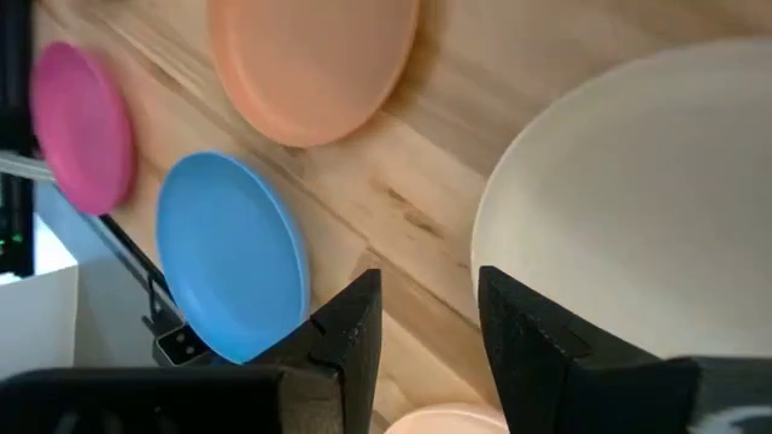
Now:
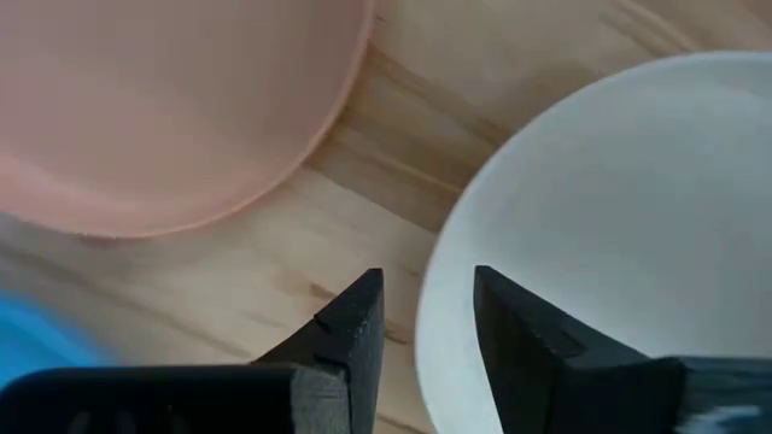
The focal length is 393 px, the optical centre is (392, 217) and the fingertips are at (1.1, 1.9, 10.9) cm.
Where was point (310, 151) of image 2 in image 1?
[382, 100]
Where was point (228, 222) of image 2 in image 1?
[348, 144]
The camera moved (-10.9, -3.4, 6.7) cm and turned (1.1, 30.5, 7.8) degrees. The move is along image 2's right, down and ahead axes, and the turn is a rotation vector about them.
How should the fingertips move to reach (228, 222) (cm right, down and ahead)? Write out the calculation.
In image 1: (348, 144)
Lens distortion: small
With the camera's turn undone = (348, 144) rotated by (-1.1, -30.5, -7.8) degrees = (86, 160)
Shift in x = 86 − 228 = -142 px
Pixels from centre = 86 − 392 = -306 px
Depth = (focal length × move right − pixels from centre × move ahead) ÷ shift = (393 × (-10.9) − (-306) × 6.7) ÷ (-142) = (-4283.7 − (-2050.2)) ÷ (-142) = -2233.5 ÷ (-142) = 15.7 cm
Right of the camera = (x − centre x) × depth ÷ focal length = (228 − 392) × 15.7 ÷ 393 = -6.6 cm
Down from the camera = (y − centre y) × depth ÷ focal length = (222 − 217) × 15.7 ÷ 393 = 0.2 cm
From the fingertips = (right, down, depth) − fingertips = (-6.6, 0.2, 15.7) − (1.1, 1.9, 10.9) = (-7.7, -1.7, 4.8) cm
Between the fingers? no
